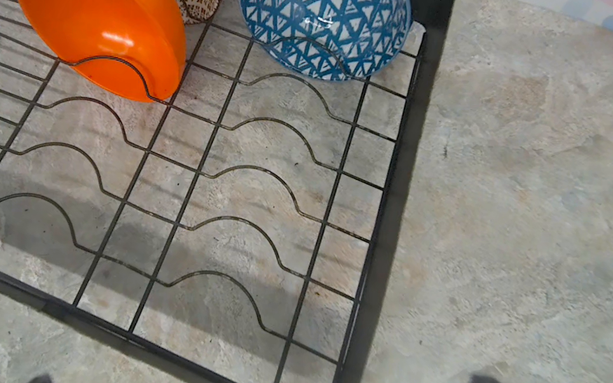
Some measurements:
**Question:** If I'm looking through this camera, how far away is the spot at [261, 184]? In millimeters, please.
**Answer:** 305

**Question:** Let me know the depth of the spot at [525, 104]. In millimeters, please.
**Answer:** 359

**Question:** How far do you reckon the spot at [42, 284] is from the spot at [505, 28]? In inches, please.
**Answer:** 16.0

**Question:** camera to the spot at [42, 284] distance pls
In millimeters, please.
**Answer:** 271

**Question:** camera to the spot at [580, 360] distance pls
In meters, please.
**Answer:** 0.308

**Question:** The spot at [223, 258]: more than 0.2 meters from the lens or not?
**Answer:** Yes

